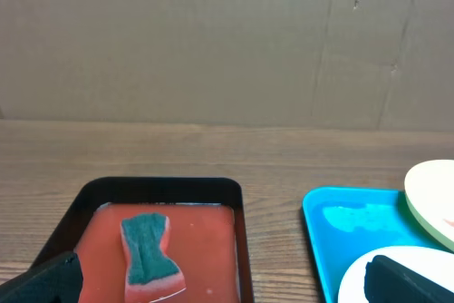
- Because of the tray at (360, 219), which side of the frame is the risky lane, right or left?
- right
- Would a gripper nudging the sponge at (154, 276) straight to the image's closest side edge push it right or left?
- left
